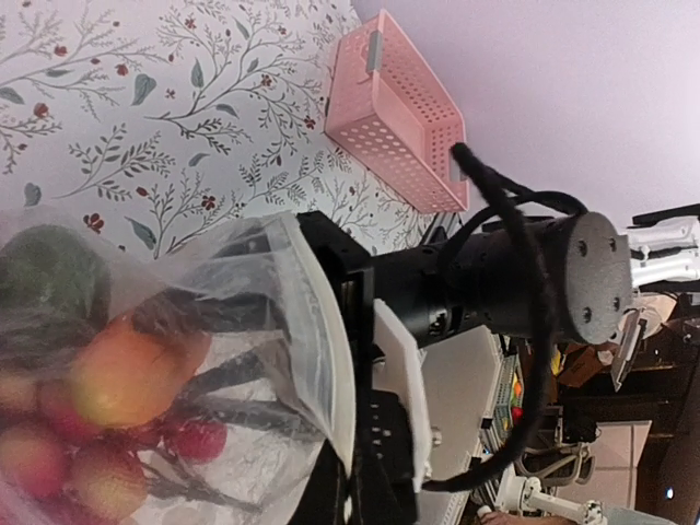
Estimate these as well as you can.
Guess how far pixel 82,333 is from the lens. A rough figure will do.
about 0.22 meters
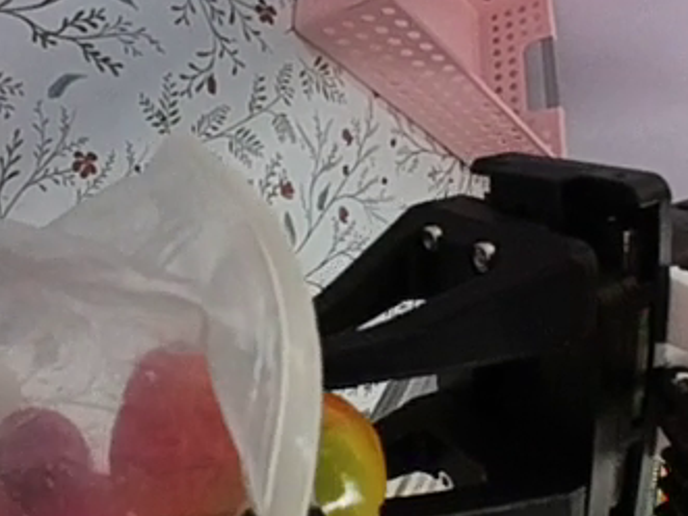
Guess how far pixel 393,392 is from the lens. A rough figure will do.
about 0.44 meters
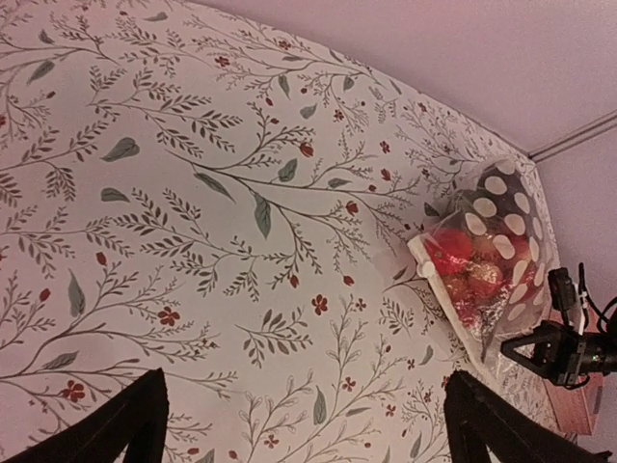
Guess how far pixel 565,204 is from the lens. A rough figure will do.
about 0.68 meters
